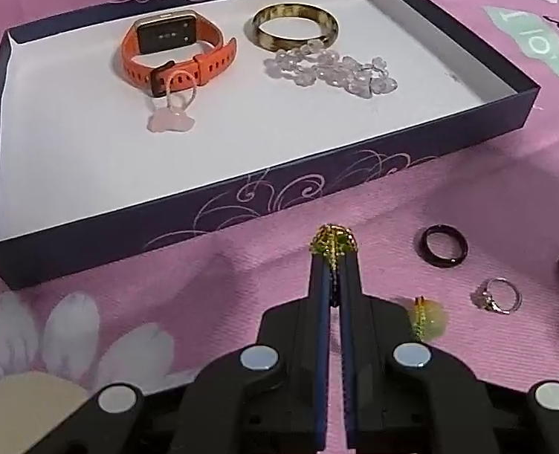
the point at (x=3, y=354) depth value:
0.158 metres
the point at (x=411, y=360) to the point at (x=391, y=252) straight line:
0.120 metres
sensor-to-point at (x=113, y=170) distance:
0.219 metres
the point at (x=391, y=252) distance to camera:
0.197 metres
closest to lens, the point at (x=248, y=312) or the point at (x=514, y=140):
the point at (x=248, y=312)
the point at (x=190, y=128) z distance from camera:
0.239 metres
depth to the point at (x=411, y=360):
0.081 metres
